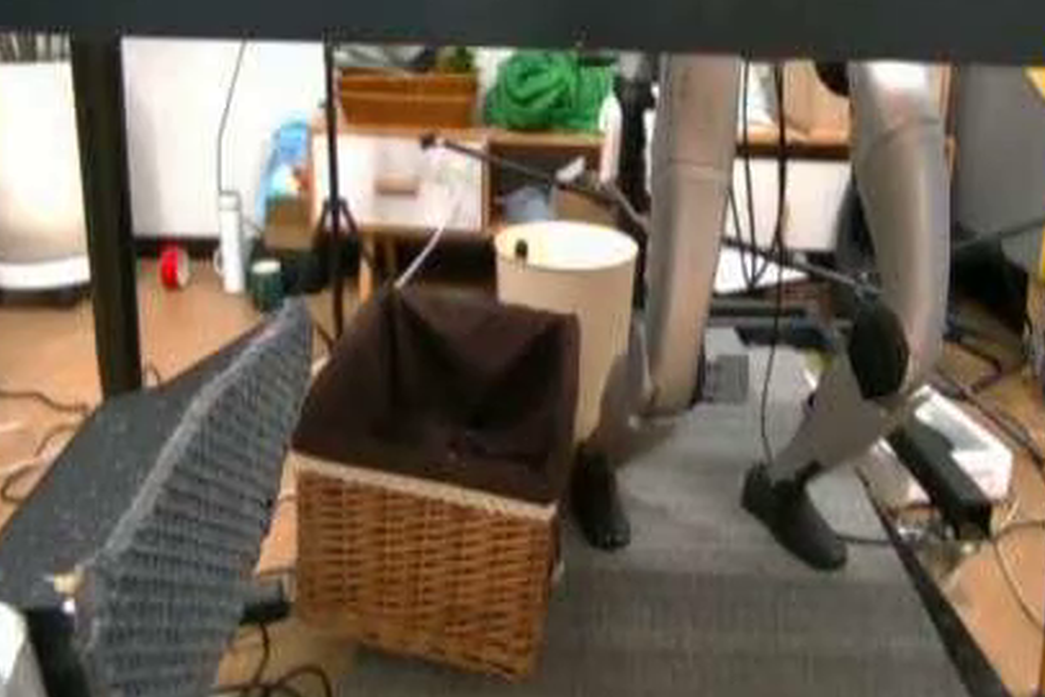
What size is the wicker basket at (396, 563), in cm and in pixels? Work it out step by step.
Actual size ≈ 29.4 cm
Edge pixels: (300, 544), (547, 595)
Size in pixels = √((547 - 300)² + (595 - 544)²) = 252 px
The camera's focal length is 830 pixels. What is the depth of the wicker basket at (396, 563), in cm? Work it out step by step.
Depth = focal length · actual size / size in pixels = 830 · 29.4 / 252 = 96.8 cm
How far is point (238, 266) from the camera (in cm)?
237.1
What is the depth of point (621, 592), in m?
1.140
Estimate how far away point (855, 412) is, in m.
1.119
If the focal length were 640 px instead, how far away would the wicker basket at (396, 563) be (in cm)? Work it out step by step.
Depth = focal length · actual size / size in pixels = 640 · 29.4 / 252 = 74.7 cm
